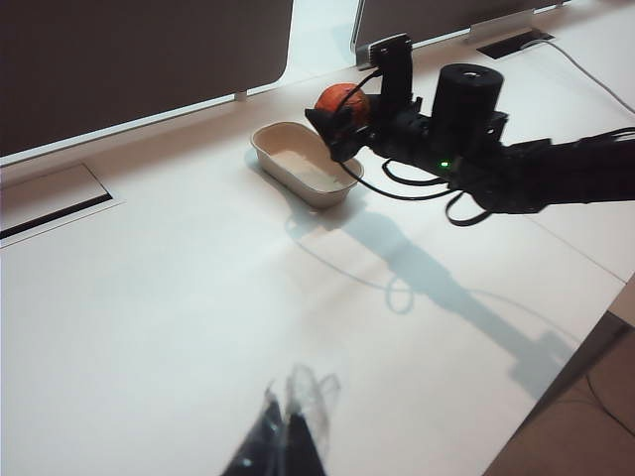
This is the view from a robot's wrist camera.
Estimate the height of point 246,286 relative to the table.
0.0 centimeters
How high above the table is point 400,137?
19.5 centimeters
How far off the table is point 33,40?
18.1 centimeters
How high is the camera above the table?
46.0 centimeters
